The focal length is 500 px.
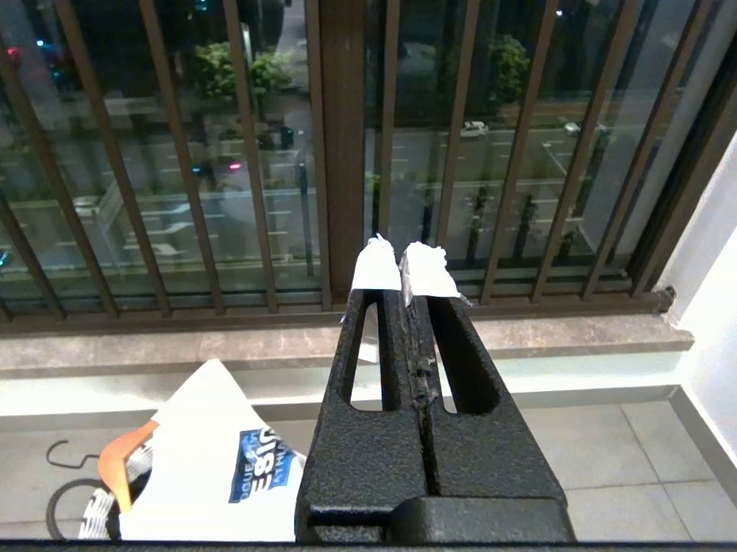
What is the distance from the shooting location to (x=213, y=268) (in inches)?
43.44

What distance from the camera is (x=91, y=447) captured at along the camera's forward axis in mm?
1245

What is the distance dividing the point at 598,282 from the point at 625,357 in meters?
0.210

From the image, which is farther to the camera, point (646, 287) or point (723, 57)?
point (646, 287)

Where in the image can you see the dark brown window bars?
[339,154]

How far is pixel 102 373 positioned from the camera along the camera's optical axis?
3.734ft

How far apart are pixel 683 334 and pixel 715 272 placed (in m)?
0.188

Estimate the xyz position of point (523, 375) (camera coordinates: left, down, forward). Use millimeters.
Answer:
(-397, 253, 1275)

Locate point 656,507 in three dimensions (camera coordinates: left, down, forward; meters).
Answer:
(-0.669, 0.541, 1.163)

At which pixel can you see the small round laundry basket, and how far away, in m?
(94, 514), 0.843 m

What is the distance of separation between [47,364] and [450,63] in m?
1.076

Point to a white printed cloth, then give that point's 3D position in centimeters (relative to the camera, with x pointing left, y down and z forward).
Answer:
[224,460], at (26.0, 33.4, 89.3)

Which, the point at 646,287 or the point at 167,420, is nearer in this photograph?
the point at 167,420

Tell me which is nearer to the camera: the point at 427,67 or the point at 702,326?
the point at 427,67

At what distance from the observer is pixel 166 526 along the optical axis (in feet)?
2.676

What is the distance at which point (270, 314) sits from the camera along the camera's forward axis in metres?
1.165

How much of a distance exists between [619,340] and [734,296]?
24.8cm

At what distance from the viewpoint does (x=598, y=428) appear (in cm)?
130.2

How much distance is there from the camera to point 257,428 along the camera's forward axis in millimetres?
918

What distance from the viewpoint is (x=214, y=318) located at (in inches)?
45.53
